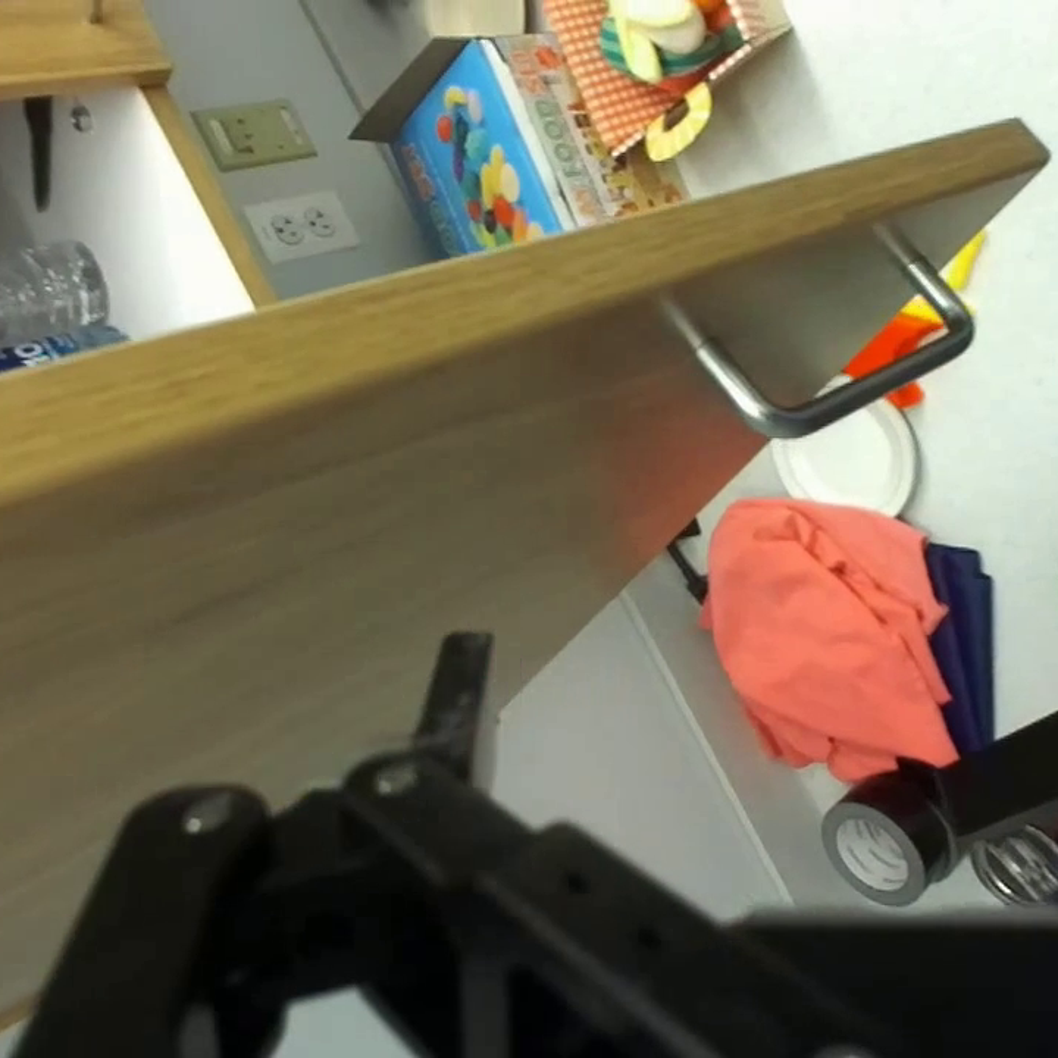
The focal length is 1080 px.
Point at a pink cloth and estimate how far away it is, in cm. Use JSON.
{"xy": [825, 612], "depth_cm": 105.2}
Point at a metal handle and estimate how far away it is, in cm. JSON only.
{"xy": [779, 420], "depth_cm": 26.2}
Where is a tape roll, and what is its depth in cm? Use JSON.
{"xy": [891, 842], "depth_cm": 106.2}
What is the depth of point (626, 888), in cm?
9.0
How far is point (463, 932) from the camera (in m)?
0.095
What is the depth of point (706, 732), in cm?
120.1
